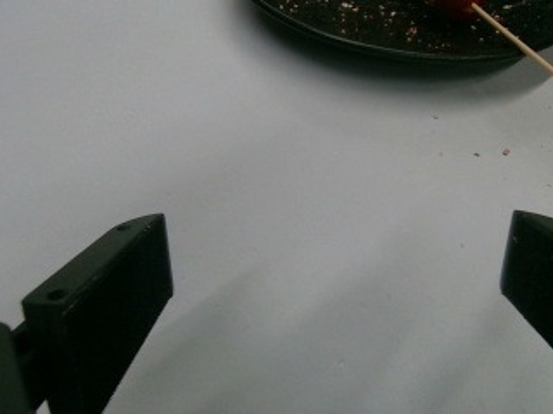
Question: What distance separates the spot at (x=362, y=37) from the camera?
Answer: 7.1 inches.

Question: The spot at (x=362, y=37) is how far from the spot at (x=286, y=126)?
Answer: 2.4 inches.

Question: closest to cam between the spot at (x=536, y=233) and the spot at (x=135, y=138)?
Answer: The spot at (x=536, y=233).

Question: Tell me how far into the scene the spot at (x=313, y=33) sits, measured from the camera.
Answer: 6.8 inches.

